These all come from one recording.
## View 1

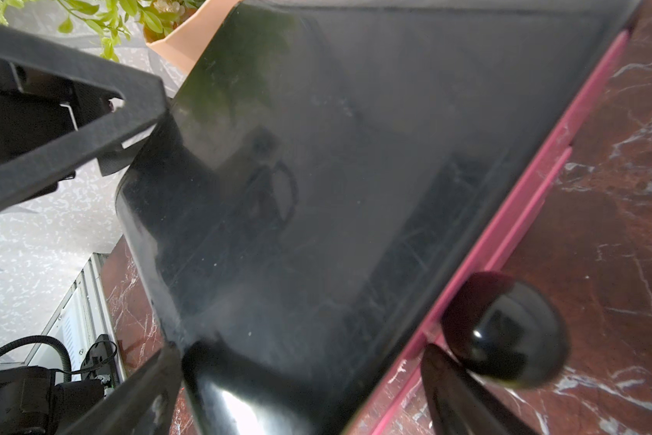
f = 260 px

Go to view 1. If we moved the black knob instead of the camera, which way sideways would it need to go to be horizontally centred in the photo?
Left
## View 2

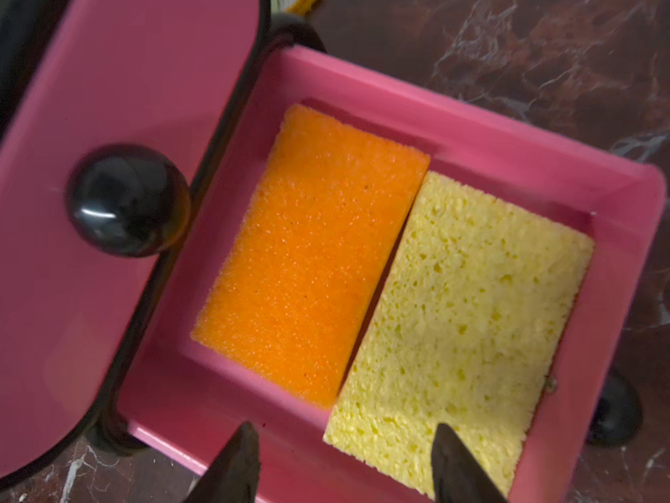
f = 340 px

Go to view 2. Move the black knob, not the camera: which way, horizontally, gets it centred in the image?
Right
